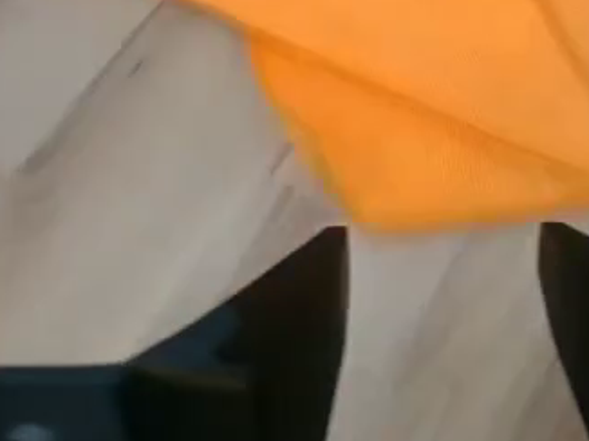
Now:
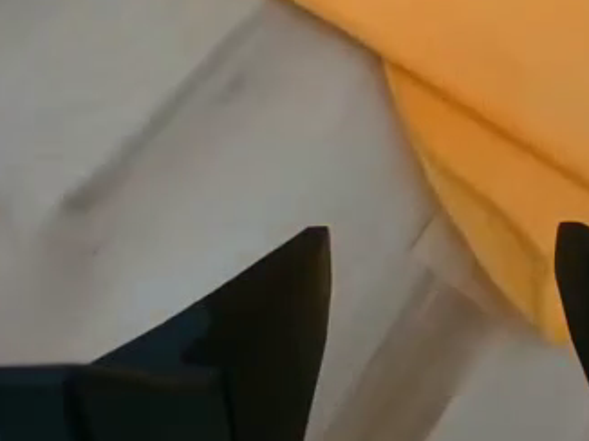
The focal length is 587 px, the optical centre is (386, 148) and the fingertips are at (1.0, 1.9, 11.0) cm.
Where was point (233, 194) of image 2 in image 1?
[140, 147]
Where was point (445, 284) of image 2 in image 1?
[301, 196]
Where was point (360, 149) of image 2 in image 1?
[234, 104]
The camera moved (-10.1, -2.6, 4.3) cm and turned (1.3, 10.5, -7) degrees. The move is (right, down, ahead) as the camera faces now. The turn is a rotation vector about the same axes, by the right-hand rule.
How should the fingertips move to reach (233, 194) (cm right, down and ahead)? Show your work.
Same point in image 1: (140, 147)
Lens distortion: small
Corrected for the turn = (140, 147) rotated by (-1.3, -10.5, 7) degrees = (3, 121)
Disparity in x = 3 - 233 = -230 px
Pixels from centre = 3 - 386 = -383 px
Depth = (focal length * move right - pixels from centre * move ahead) / disparity = (587 * (-10.1) - (-383) * 4.3) / (-230) = (-5928.7 - (-1646.9)) / (-230) = -4281.8 / (-230) = 18.6 cm
Right of the camera = (x - centre x) * depth / focal length = (233 - 386) * 18.6 / 587 = -4.8 cm
Down from the camera = (y - centre y) * depth / focal length = (194 - 148) * 18.6 / 587 = 1.5 cm
From the fingertips = (right, down, depth) - fingertips = (-4.8, 1.5, 18.6) - (1.0, 1.9, 11.0) = (-5.8, -0.4, 7.6) cm
Would closing now pinch that exact spot? no
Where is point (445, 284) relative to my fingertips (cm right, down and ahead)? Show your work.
Same point in image 1: (301, 196)
Lens distortion: small
Corrected for the turn = (301, 196) rotated by (-1.3, -10.5, 7) degrees = (180, 194)
Disparity in x = 180 - 445 = -265 px
Pixels from centre = 180 - 386 = -206 px
Depth = (focal length * move right - pixels from centre * move ahead) / disparity = (587 * (-10.1) - (-206) * 4.3) / (-265) = (-5928.7 - (-885.8)) / (-265) = -5042.9 / (-265) = 19.0 cm
Right of the camera = (x - centre x) * depth / focal length = (445 - 386) * 19.0 / 587 = 1.9 cm
Down from the camera = (y - centre y) * depth / focal length = (284 - 148) * 19.0 / 587 = 4.4 cm
From the fingertips = (right, down, depth) - fingertips = (1.9, 4.4, 19.0) - (1.0, 1.9, 11.0) = (0.9, 2.5, 8.0) cm
Would closing now pinch that exact spot? no
